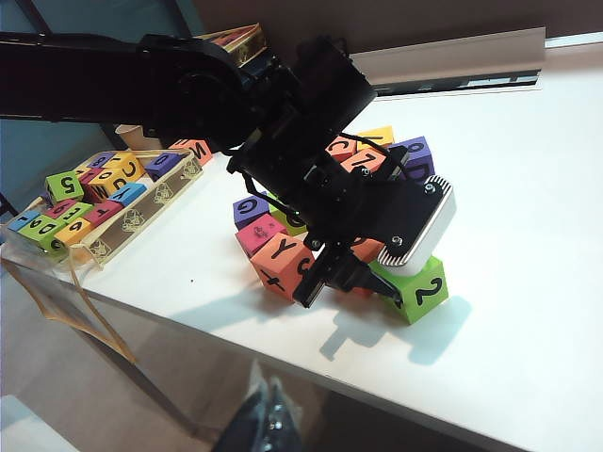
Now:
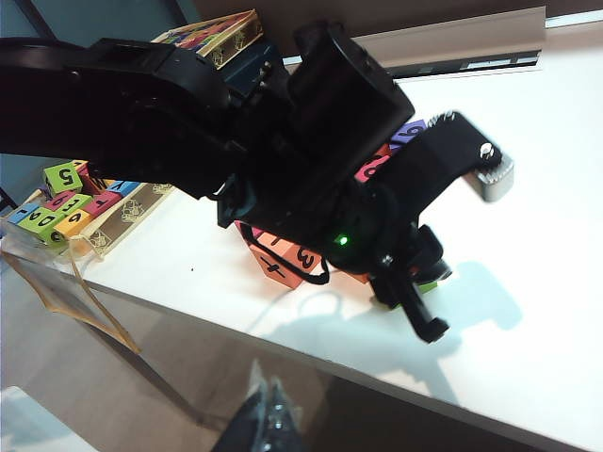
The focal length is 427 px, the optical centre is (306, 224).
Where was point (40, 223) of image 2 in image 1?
[41, 231]
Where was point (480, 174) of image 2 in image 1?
moved
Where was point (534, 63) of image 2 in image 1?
[534, 83]
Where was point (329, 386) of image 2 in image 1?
[325, 401]
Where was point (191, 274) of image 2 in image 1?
[191, 285]
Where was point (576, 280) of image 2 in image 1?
[573, 299]
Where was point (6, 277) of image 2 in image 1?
[4, 283]
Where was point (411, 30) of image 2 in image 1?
[412, 48]
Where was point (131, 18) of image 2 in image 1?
[136, 28]
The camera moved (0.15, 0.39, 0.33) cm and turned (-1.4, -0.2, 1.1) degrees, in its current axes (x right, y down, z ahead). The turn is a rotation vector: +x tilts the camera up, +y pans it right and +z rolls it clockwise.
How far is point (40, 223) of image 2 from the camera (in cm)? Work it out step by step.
Same point in image 1: (41, 231)
Lens distortion: small
Corrected for the turn = (41, 231) rotated by (1.4, 0.2, -1.1) degrees = (43, 226)
Shift in x = 43 − 40 = 3 px, too small to triangulate
Depth by eye ≈ 72.4 cm
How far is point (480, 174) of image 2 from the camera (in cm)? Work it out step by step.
Same point in image 1: it moved, so can't triangulate
Depth by eye ≈ 25.5 cm
